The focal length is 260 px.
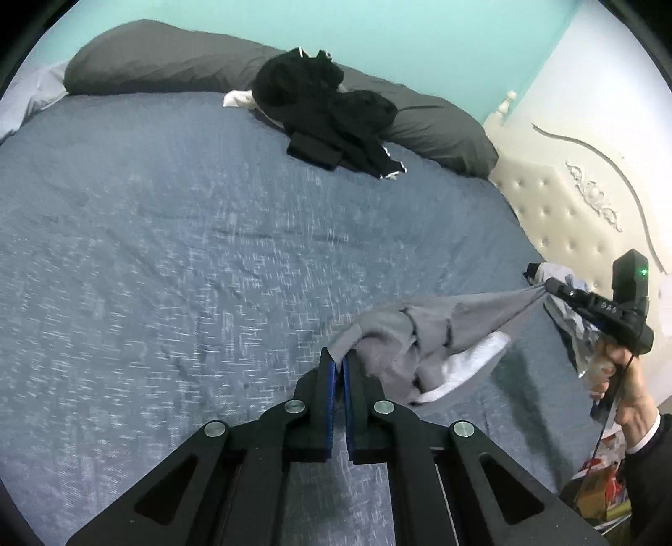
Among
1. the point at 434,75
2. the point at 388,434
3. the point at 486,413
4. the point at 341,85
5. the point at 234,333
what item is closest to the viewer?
the point at 388,434

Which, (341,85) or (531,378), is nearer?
(531,378)

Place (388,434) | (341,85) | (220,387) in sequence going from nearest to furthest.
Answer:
(388,434), (220,387), (341,85)

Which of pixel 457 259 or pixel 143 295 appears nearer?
pixel 143 295

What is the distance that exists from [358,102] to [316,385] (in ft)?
2.54

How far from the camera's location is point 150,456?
0.13 metres

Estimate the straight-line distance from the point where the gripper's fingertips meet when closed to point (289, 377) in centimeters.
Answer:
12.3

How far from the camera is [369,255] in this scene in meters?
0.39

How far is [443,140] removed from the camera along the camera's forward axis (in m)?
0.84

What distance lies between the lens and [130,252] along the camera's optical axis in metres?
0.22

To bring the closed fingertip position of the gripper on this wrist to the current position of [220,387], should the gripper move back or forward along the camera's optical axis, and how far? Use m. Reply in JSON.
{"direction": "forward", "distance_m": 0.067}

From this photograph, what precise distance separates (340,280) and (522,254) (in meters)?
0.79

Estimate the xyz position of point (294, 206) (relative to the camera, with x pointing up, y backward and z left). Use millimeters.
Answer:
(123, -386, 66)

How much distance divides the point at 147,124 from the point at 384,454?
657 mm

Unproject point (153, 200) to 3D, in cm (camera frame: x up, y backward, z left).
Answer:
(11.5, -27.0, 24.8)

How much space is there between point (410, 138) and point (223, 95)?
660 mm

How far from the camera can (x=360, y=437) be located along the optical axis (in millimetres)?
66

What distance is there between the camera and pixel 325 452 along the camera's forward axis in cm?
6.2

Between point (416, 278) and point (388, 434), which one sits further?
point (416, 278)

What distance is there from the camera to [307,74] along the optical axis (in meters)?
0.50

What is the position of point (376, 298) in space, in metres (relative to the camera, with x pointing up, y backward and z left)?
(-0.016, -0.340, -0.052)

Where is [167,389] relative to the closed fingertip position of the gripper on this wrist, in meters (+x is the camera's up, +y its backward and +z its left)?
(-0.052, -0.042, 0.143)

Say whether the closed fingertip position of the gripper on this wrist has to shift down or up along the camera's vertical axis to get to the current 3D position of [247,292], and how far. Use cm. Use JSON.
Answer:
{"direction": "up", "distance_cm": 2.9}

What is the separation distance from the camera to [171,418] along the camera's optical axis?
16.1 cm

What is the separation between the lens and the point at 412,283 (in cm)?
39.5

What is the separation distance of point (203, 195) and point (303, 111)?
14.20 inches

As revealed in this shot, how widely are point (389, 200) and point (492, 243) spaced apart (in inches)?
15.12
